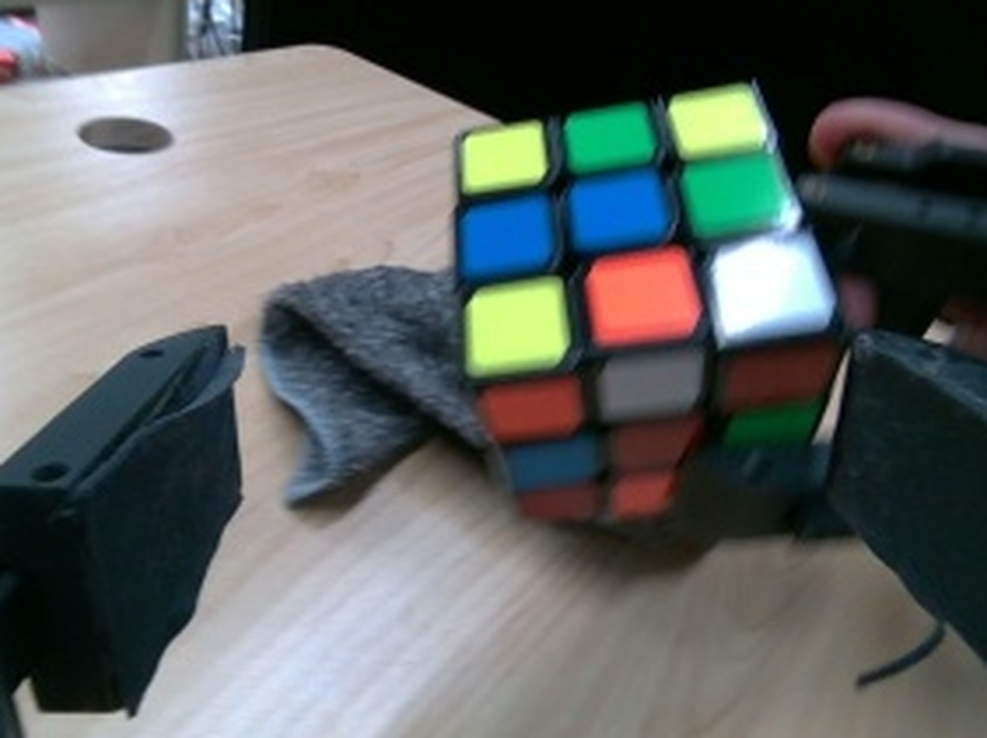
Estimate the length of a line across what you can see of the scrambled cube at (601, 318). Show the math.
Physical span ≈ 6.2 cm
Endpoints: (462, 343), (831, 279)
Span in pixels = √((831 - 462)² + (343 - 279)²) = 375 px
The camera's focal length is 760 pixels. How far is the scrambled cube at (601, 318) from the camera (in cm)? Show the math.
Depth = focal length · physical span / span in pixels = 760 · 6.2 / 375 = 12.6 cm
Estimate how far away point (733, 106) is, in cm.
14.6
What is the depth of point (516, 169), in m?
0.147
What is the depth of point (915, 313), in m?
0.178
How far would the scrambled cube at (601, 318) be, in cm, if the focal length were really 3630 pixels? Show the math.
Depth = focal length · physical span / span in pixels = 3630 · 6.2 / 375 = 60.0 cm
